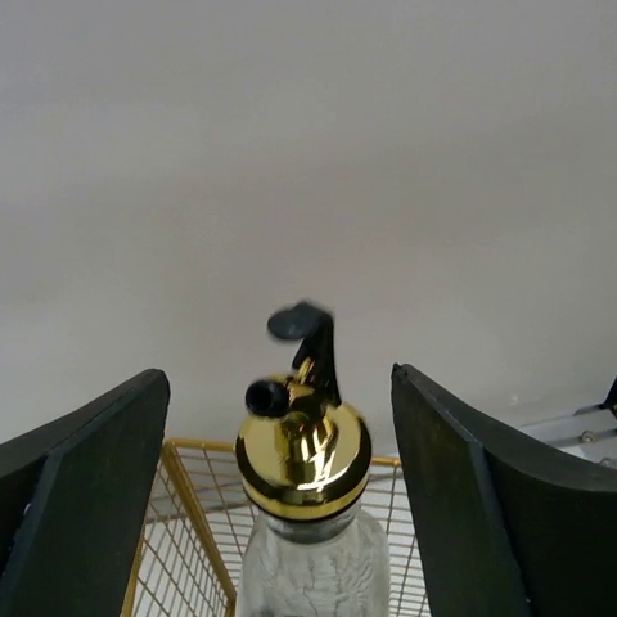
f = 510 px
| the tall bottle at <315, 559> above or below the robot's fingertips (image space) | below |
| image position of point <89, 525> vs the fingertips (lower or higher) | lower |
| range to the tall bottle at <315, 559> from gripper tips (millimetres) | 50 |
